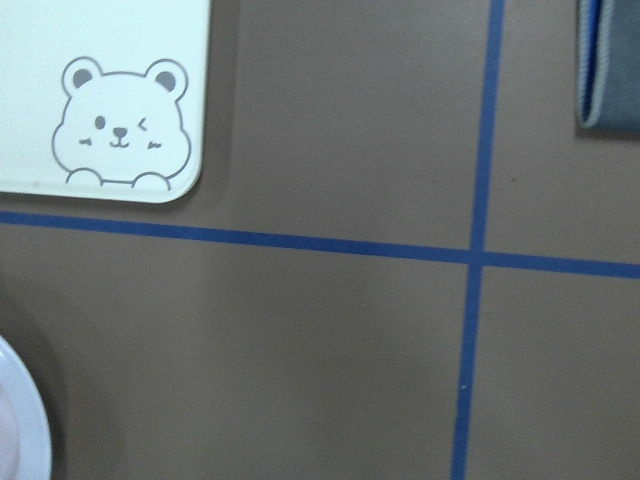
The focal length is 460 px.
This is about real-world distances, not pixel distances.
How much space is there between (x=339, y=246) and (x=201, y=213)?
0.359 feet

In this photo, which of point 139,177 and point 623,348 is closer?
point 623,348

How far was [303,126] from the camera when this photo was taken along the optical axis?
0.344m

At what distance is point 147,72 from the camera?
0.358 meters

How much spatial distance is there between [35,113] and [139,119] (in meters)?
0.089

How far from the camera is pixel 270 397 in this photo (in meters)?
0.350

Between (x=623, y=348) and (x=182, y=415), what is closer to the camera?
(x=623, y=348)

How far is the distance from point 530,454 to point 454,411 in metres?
0.059

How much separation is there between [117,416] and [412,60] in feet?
1.161

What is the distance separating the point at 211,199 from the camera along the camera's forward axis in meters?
0.354

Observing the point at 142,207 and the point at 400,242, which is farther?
the point at 142,207

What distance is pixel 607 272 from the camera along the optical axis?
0.317 meters

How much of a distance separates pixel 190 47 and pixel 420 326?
27.2cm

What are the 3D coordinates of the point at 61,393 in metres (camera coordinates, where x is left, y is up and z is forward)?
(0.210, -0.125, 0.373)

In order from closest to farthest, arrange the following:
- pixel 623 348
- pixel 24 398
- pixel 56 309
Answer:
pixel 623 348, pixel 24 398, pixel 56 309

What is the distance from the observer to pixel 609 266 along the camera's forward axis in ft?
1.038

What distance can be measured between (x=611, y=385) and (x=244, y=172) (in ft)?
0.987

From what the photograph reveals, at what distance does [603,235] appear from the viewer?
0.316 m

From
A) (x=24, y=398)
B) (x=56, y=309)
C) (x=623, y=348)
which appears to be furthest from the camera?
(x=56, y=309)

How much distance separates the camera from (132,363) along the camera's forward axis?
1.194 ft

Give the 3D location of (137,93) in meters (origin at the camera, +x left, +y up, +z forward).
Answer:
(0.143, 0.113, 0.359)

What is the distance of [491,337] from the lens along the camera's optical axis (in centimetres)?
32.8

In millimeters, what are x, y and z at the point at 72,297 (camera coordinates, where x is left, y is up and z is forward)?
(199, -47, 370)
